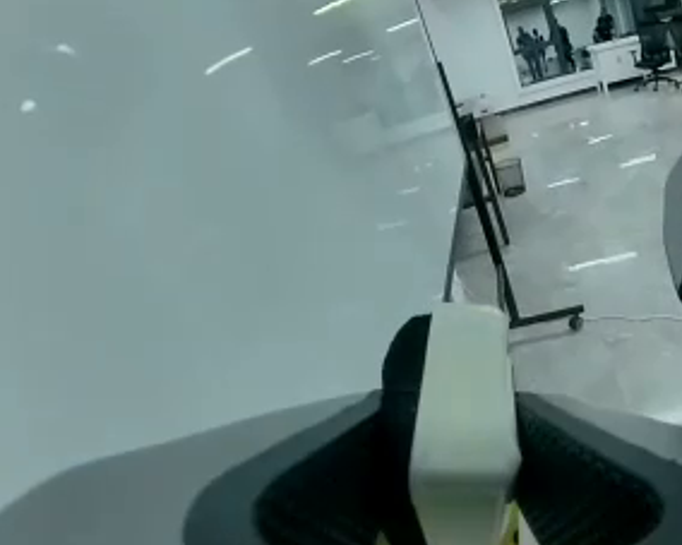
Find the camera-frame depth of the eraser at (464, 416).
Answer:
7.6 cm
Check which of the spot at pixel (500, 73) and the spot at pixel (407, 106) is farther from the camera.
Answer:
the spot at pixel (500, 73)
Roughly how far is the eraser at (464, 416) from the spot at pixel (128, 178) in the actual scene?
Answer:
14.4 cm
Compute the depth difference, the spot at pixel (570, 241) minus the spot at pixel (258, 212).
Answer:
156.9 cm
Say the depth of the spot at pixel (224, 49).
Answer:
19.7 cm
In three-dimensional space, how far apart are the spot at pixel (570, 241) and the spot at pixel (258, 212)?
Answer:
206.8 cm
